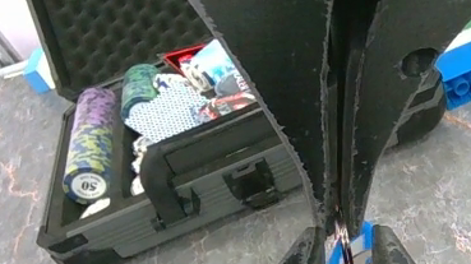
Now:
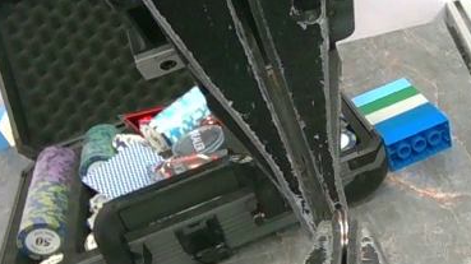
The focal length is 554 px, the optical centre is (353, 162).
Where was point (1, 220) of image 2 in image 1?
[47, 163]
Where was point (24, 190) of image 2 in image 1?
[67, 133]
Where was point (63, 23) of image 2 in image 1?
out of view
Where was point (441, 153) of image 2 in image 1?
out of view
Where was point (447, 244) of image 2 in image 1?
out of view
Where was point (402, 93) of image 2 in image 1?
hidden
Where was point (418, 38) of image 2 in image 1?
out of view
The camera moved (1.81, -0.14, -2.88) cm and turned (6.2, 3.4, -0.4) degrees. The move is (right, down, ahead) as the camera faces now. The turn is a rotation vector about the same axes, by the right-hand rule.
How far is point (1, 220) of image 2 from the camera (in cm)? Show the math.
In image 1: (47, 163)
Lens distortion: small
Without the rotation = (47, 163) rotated by (-6.2, -3.4, 0.4) degrees = (0, 222)
Shift in y = 222 - 220 = 2 px, too small to triangulate
Estimated depth: about 59.5 cm
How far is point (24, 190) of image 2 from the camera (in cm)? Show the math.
In image 1: (67, 133)
Lens distortion: small
Without the rotation = (67, 133) rotated by (-6.2, -3.4, 0.4) degrees = (24, 191)
Shift in y = 191 - 190 = 1 px, too small to triangulate
Estimated depth: about 52.6 cm
